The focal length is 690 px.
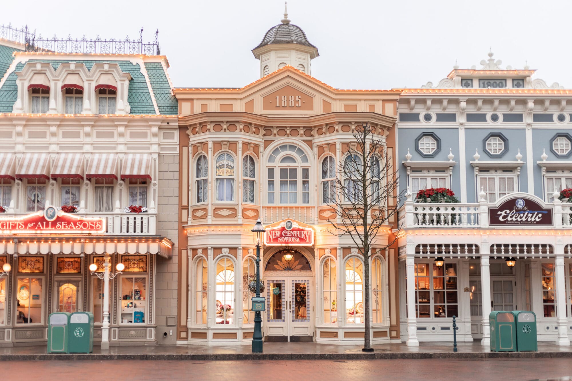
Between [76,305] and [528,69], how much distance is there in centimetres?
1952

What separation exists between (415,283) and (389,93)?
23.8 feet

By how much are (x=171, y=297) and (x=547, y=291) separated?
557 inches

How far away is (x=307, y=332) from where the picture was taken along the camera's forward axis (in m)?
25.3

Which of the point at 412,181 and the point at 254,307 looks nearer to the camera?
the point at 254,307

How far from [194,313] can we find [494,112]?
13845 mm

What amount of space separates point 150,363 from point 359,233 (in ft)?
28.6

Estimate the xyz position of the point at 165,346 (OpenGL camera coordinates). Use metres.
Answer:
(-4.21, -5.46, -24.17)

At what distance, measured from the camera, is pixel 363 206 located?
24062mm

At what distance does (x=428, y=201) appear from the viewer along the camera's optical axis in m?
25.1

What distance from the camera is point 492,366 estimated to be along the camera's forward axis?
18.6m

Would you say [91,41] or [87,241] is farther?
[91,41]

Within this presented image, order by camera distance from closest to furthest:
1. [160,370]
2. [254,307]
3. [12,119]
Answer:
[160,370] < [254,307] < [12,119]

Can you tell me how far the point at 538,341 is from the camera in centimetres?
2523

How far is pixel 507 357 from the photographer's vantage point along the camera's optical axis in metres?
20.9

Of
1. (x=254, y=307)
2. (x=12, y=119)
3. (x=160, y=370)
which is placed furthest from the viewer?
(x=12, y=119)

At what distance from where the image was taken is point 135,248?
76.7ft

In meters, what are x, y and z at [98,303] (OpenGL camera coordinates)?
(-6.82, -4.11, -25.17)

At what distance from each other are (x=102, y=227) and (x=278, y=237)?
241 inches

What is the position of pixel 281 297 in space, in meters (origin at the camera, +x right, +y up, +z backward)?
(-0.15, -3.95, -25.58)

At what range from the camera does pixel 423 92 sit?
2661 cm

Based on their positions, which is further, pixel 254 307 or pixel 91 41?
pixel 91 41

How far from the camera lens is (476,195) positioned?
26609 mm
